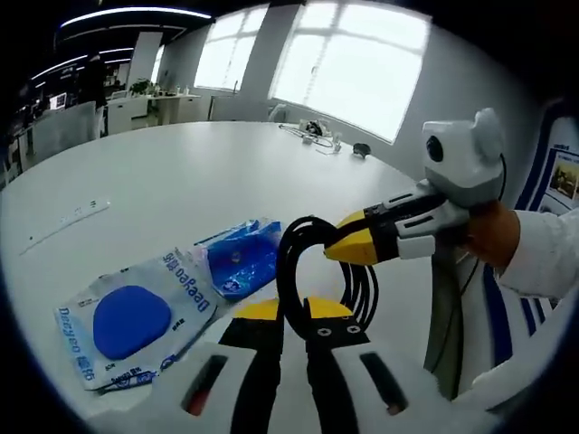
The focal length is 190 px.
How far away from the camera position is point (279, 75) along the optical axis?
2094 mm

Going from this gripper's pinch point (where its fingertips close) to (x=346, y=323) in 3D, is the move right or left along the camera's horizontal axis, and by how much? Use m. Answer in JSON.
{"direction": "right", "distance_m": 0.027}

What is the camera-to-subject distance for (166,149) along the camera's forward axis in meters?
0.48

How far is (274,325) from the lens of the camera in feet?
0.24

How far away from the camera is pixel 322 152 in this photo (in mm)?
946

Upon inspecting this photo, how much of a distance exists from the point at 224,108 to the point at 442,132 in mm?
1482

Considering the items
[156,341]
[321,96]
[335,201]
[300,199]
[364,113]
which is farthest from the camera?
[321,96]

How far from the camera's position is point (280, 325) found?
76mm

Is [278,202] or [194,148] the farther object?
[194,148]

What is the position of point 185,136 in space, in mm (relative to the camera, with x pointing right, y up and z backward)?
(-428, 305, -616)

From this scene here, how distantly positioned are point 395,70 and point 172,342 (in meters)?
2.34

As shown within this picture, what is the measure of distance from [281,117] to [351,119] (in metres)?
0.87

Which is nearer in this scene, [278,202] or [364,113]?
[278,202]

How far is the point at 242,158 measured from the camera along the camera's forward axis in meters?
0.57

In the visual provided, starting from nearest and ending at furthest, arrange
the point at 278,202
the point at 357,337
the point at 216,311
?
1. the point at 357,337
2. the point at 216,311
3. the point at 278,202

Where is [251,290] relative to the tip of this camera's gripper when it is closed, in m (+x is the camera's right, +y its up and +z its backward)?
(-0.051, -0.044, -0.094)

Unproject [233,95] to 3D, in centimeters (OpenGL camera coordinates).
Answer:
(-100.5, 196.4, -258.4)

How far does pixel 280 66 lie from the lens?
2.01 meters

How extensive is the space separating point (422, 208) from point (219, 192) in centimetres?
36.6

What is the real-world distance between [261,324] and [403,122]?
2.05 meters

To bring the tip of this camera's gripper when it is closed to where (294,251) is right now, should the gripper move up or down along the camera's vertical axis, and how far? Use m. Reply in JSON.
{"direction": "up", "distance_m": 0.024}

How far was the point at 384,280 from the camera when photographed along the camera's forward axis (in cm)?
30.4

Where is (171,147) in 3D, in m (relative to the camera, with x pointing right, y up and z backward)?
(-0.404, 0.218, -0.502)

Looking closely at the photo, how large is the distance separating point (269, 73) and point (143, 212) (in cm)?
271.5

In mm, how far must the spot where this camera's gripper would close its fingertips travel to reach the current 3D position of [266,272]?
131

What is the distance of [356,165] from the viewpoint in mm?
957

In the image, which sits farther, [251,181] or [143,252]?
[251,181]
